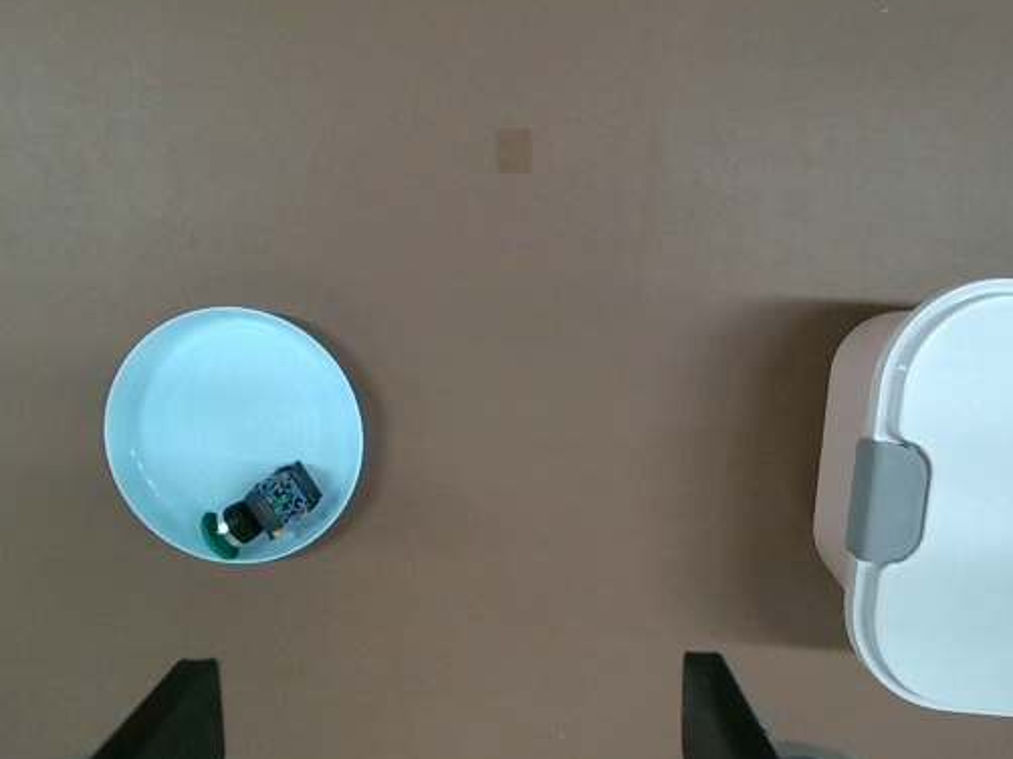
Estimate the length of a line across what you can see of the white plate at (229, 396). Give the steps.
Real size: about 18.6 cm
Edge pixels: (105, 436), (362, 436)
Size in pixels = 362 - 105 = 257 px
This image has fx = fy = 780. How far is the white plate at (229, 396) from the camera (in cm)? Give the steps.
Distance = focal length * real size / size in pixels = 780 * 18.6 / 257 = 56.5 cm
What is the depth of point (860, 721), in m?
0.584
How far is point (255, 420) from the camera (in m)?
0.564
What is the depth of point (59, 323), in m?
0.561
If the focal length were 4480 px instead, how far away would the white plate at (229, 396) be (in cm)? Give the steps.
Distance = focal length * real size / size in pixels = 4480 * 18.6 / 257 = 324.2 cm
